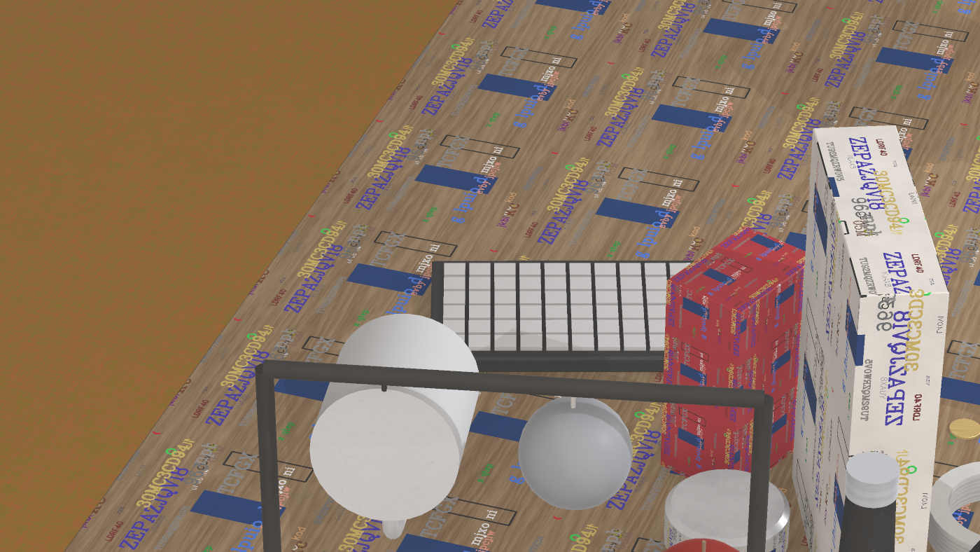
Compute the depth of the box located at (732, 346) in camera coordinates.
Answer:
About 2.35 metres.
Say whether the ball located at (575, 453) is located less than 1.6 metres from the camera that shot this.
Answer:
No.
What is the distance between the point at (802, 537) and the coin located at (964, 429), measured point to point?
Answer:
About 0.18 metres.
